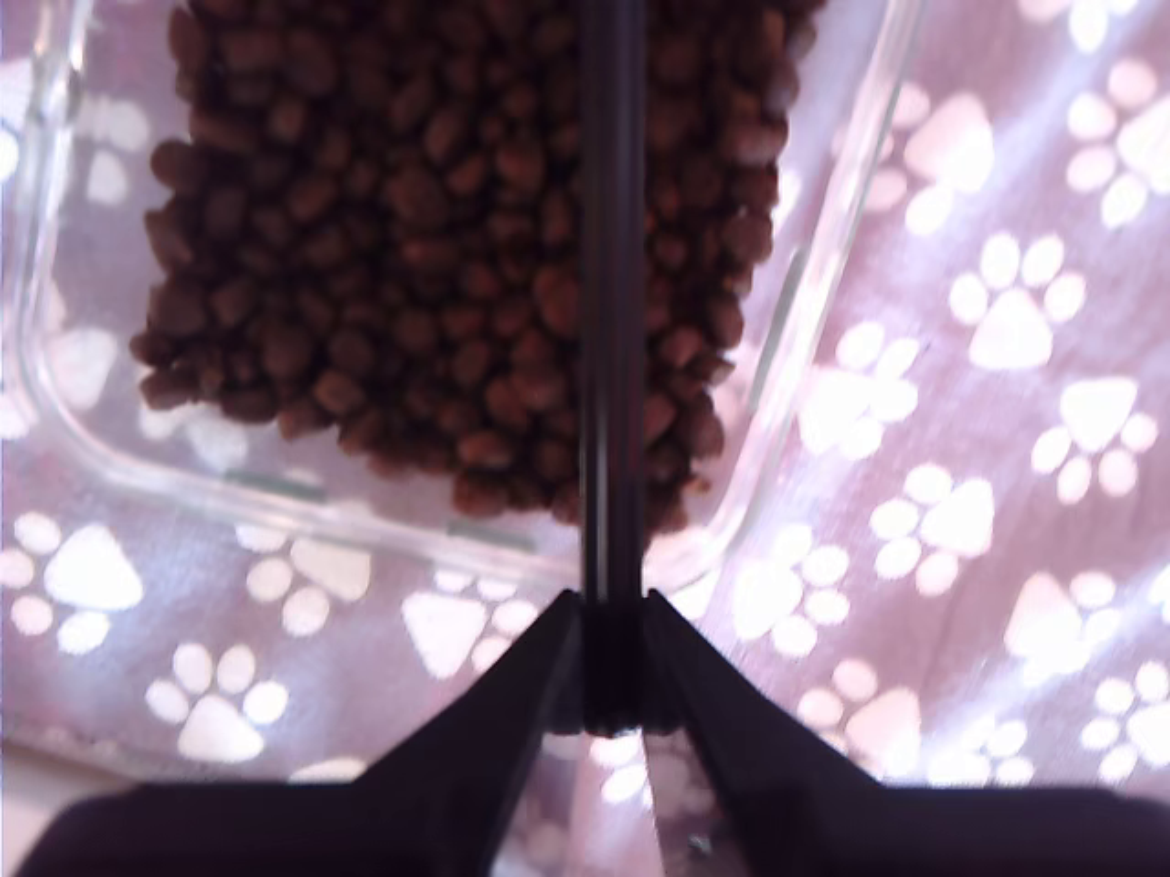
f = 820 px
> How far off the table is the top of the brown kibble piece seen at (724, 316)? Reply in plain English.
Measured up from the table, the highest point of the brown kibble piece seen at (724, 316) is at 4.7 centimetres.
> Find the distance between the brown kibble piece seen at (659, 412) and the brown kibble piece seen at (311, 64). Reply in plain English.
The straight-line distance between the brown kibble piece seen at (659, 412) and the brown kibble piece seen at (311, 64) is 8.0 centimetres.
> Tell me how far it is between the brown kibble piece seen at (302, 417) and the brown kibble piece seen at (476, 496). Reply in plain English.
A string stretched from the brown kibble piece seen at (302, 417) to the brown kibble piece seen at (476, 496) would measure 3.4 centimetres.
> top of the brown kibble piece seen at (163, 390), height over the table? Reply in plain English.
Measured up from the table, the highest point of the brown kibble piece seen at (163, 390) is at 4.5 centimetres.
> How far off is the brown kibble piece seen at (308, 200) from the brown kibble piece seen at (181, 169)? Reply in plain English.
A string stretched from the brown kibble piece seen at (181, 169) to the brown kibble piece seen at (308, 200) would measure 2.0 centimetres.
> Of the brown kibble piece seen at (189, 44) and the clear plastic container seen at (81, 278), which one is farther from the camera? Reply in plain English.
Of the clear plastic container seen at (81, 278) and the brown kibble piece seen at (189, 44), the one with the larger depth is the clear plastic container.
